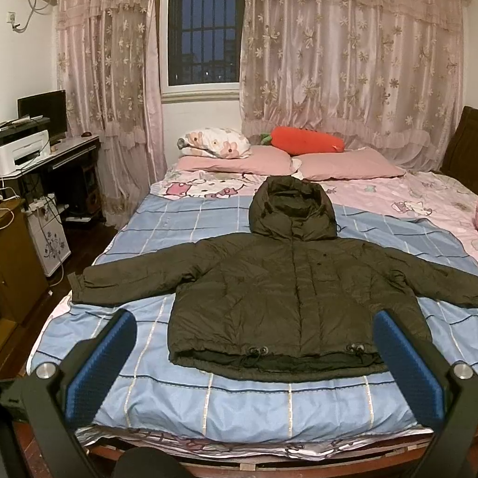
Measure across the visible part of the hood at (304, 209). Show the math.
True span ≈ 29.2 cm
Opposite edges: (251, 204), (334, 212)
Apparent span = √((334 − 251)² + (212 − 204)²) = 83 px
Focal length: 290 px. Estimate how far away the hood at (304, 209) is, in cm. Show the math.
Distance from the camera = focal length × true span / apparent span = 290 × 29.2 / 83 = 102.0 cm
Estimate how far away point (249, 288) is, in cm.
72.7
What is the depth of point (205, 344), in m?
0.538
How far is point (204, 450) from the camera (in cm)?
48.2
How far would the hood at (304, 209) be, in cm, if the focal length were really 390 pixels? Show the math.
Distance from the camera = focal length × true span / apparent span = 390 × 29.2 / 83 = 137.2 cm
